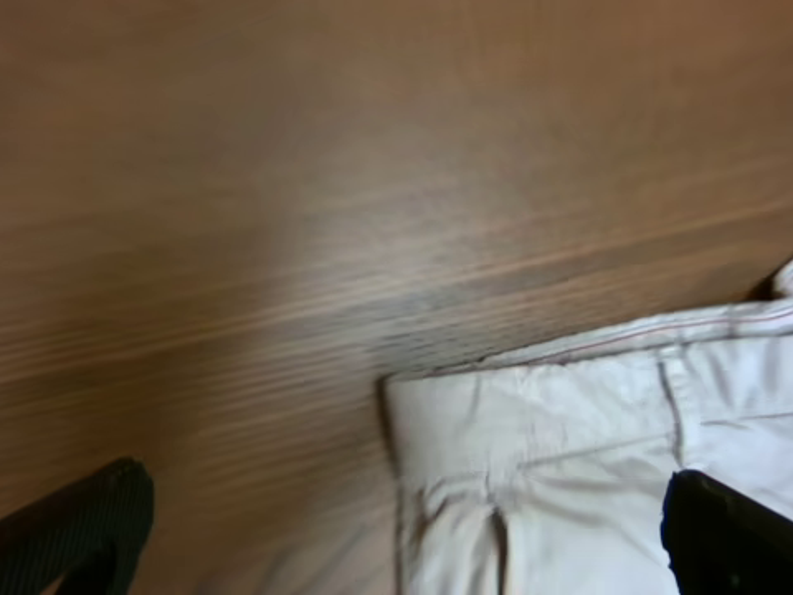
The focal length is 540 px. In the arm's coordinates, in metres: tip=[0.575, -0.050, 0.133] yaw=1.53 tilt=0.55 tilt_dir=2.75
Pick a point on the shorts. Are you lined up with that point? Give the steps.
Shorts: pixel (775, 394)
Spot straight below the gripper: (343, 396)
Offset right in the image ≈ 0.217 m
Offset up in the image ≈ -0.002 m
Image right, in the arm's axes = (cos(yaw), sin(yaw)) = (cos(1.53), sin(1.53)) = (0.041, 0.999)
Image up, in the arm's axes = (-sin(yaw), cos(yaw)) = (-0.999, 0.041)
Move = offset right × image right + offset up × image up = 0.217 × (0.041, 0.999) + (-0.002) × (-0.999, 0.041) = (0.011, 0.217) m
Target = tip + move = (0.575, -0.050) + (0.011, 0.217) = (0.586, 0.167) m
Length of the move = √(0.011² + 0.217²) = 0.217 m
Lined up (within 0.02 m)? 0.217 ≥ 0.02, so no
